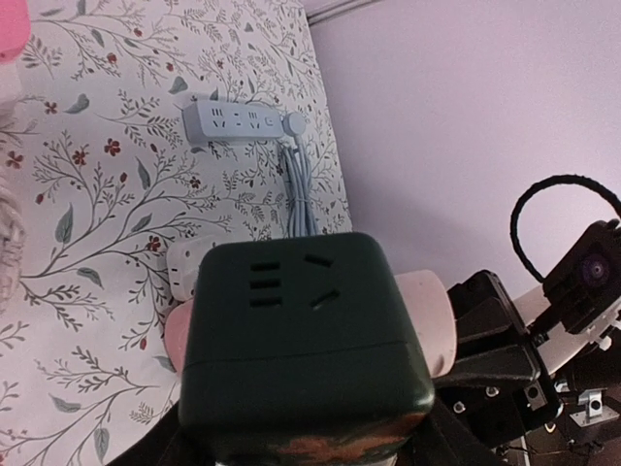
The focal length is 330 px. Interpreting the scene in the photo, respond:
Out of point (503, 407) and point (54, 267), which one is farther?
point (54, 267)

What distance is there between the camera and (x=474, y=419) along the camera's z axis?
0.474 ft

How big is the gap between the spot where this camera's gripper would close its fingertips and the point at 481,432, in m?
0.123

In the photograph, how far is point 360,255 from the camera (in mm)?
89

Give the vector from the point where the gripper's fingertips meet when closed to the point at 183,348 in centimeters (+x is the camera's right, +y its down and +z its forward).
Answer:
(-10.6, 4.9, 16.5)

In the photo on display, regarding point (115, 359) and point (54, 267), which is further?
point (115, 359)

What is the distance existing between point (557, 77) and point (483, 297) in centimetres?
68.9

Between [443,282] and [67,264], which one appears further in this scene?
[443,282]

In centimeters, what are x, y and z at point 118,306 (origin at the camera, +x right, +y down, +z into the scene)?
(-15.7, 6.5, 24.0)

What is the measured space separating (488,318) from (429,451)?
98mm

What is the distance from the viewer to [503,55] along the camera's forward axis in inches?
22.94

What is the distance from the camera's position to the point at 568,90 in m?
0.525

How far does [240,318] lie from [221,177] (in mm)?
330

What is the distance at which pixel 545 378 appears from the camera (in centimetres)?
13.4

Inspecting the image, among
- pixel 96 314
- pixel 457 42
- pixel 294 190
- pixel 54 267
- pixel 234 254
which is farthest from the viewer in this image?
pixel 457 42

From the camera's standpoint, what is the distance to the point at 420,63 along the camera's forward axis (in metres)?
0.674

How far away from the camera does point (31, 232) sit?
182 mm

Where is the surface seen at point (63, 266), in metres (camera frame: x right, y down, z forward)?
(-0.184, 0.028, 0.202)

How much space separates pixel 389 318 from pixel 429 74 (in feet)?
2.465

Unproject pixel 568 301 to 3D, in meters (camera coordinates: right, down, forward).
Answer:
(0.123, 0.034, 0.121)

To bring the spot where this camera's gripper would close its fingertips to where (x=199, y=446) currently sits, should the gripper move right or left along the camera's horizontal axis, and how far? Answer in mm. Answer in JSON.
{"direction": "left", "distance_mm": 24}

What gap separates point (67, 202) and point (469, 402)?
299 mm

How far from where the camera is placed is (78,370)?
194 millimetres

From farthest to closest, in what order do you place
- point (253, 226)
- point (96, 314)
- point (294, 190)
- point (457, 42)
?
point (457, 42)
point (294, 190)
point (253, 226)
point (96, 314)

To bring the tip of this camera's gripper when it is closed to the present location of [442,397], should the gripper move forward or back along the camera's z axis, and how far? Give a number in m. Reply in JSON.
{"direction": "forward", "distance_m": 0.054}

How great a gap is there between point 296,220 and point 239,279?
412 mm

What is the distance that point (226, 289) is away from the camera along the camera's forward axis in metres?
0.081
